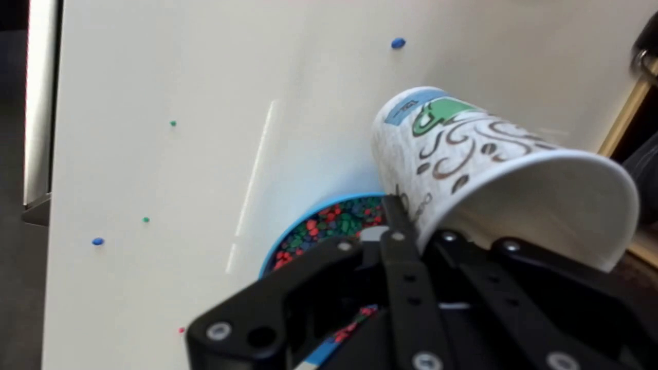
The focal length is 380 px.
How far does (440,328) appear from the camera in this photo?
7.7 centimetres

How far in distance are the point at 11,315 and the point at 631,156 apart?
1.72 metres

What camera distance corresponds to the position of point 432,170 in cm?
14.1

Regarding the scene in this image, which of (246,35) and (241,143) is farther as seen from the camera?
(241,143)

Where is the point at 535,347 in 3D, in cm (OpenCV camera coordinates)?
(3.9, 3.1, 7.2)

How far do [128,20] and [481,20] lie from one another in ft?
0.87

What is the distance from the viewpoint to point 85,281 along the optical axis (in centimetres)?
33.4

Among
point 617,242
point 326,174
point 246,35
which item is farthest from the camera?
point 326,174

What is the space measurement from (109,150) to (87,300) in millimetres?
148

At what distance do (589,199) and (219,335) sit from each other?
0.485 ft

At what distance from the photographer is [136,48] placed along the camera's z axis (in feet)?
0.88

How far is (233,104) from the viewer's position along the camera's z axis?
29.5cm

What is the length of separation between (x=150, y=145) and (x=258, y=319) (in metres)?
0.25

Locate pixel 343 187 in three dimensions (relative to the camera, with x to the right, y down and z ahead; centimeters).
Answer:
(1.1, 0.1, 34.2)

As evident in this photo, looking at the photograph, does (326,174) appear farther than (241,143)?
Yes

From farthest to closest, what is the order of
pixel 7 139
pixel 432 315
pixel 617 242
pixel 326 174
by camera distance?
1. pixel 7 139
2. pixel 326 174
3. pixel 617 242
4. pixel 432 315

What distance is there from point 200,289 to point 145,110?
0.17 meters

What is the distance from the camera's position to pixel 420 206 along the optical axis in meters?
0.14

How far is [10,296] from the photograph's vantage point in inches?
49.22

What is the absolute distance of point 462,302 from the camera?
0.331 ft

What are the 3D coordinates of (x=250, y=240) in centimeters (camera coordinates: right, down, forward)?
(-7.5, 5.0, 34.6)

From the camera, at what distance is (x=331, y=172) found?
1.096ft

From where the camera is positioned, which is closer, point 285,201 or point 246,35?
point 246,35
